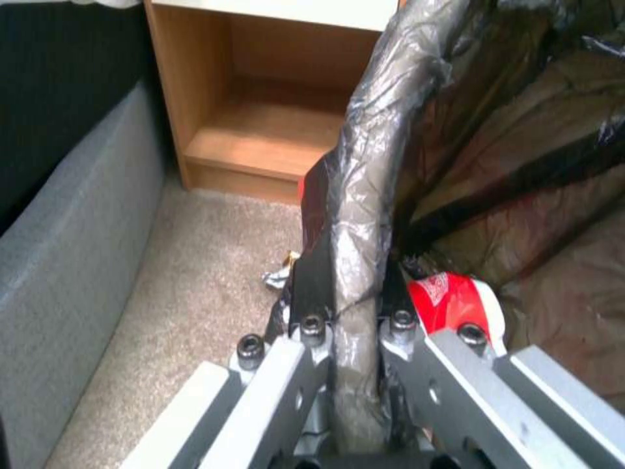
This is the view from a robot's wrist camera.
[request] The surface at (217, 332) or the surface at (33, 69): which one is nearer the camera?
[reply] The surface at (33, 69).
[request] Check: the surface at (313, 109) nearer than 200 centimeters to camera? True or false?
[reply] True.
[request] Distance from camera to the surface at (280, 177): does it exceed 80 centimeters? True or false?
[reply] False.
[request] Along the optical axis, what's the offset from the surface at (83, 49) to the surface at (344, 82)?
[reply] Roughly 38.7 centimeters.
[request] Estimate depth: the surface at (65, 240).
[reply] Roughly 37.0 centimeters.
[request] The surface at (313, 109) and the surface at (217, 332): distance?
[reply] Roughly 43.5 centimeters.
